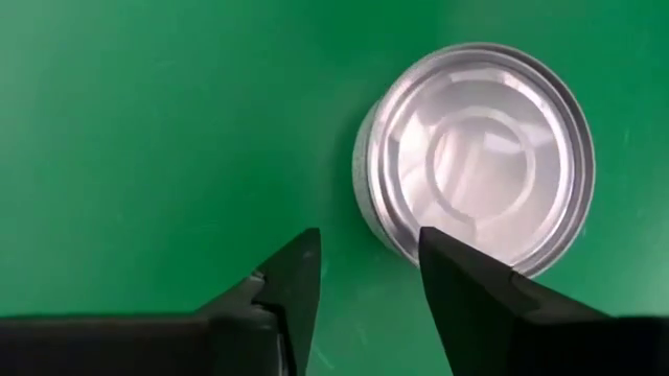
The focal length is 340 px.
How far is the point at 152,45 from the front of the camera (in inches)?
5.12

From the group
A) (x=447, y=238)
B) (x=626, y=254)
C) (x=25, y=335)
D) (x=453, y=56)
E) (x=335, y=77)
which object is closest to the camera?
(x=25, y=335)

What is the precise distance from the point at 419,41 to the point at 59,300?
0.175m

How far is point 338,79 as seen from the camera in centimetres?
14.2

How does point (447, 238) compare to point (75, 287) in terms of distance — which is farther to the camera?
point (75, 287)

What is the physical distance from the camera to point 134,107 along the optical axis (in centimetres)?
12.8

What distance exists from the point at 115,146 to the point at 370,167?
0.096m

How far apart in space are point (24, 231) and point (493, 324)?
0.154m

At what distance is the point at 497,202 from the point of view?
12.5 cm

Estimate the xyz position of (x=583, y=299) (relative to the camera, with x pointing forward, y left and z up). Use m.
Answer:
(0.158, -0.117, -0.052)

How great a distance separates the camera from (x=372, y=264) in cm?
14.2

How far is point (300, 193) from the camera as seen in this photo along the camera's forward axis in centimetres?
13.8

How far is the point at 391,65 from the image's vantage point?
0.477 feet

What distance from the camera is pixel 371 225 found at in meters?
0.129

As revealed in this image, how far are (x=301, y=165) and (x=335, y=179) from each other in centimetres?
1.5

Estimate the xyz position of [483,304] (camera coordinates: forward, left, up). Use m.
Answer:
(0.068, -0.030, -0.023)

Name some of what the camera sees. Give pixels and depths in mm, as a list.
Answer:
- tin (480, 157): 125 mm

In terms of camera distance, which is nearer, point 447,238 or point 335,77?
point 447,238
